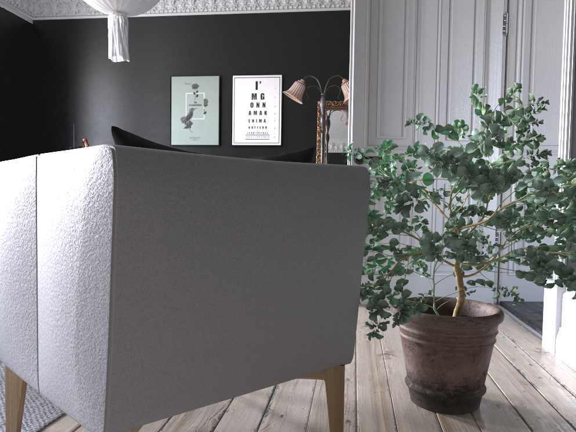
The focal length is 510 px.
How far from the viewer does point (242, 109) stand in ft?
25.8

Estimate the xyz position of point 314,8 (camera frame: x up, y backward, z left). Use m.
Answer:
(3.08, -7.69, -0.39)

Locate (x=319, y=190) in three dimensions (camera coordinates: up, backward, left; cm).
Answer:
(6, -123, -8)

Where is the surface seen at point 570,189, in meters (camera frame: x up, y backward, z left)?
(0.07, -1.34, -0.74)

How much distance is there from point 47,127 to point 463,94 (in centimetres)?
702

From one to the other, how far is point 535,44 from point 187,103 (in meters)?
5.49

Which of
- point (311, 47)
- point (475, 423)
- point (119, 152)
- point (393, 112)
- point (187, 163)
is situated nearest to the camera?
point (119, 152)

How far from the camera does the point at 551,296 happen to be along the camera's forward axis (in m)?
2.44

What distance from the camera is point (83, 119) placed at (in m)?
8.25

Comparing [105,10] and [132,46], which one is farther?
[132,46]

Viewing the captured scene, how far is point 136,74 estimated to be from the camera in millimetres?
8110

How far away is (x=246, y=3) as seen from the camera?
25.6 feet

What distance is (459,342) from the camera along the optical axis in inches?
64.9

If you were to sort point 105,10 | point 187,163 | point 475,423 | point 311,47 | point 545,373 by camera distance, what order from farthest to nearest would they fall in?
point 311,47 > point 105,10 > point 545,373 > point 475,423 > point 187,163

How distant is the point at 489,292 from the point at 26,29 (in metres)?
7.97

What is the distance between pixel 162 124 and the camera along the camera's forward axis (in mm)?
8079

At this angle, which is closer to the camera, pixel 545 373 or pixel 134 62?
pixel 545 373

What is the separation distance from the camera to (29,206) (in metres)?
1.18

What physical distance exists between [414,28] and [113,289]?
10.2ft

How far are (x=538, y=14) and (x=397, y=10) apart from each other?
3.29ft

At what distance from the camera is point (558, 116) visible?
3577 millimetres

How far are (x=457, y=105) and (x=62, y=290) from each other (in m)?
3.11

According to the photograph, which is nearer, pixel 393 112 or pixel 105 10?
pixel 393 112
